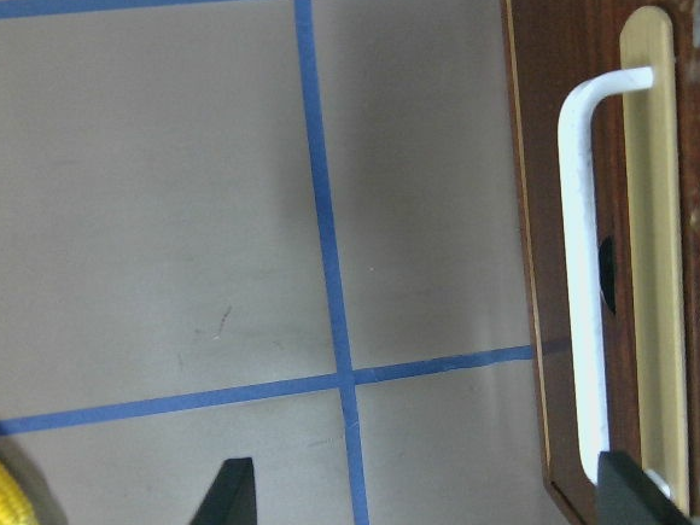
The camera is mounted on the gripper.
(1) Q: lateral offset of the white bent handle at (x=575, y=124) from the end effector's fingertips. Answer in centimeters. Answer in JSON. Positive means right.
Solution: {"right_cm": 6}
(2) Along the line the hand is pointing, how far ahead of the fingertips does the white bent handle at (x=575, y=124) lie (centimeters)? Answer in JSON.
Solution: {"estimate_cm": 5}
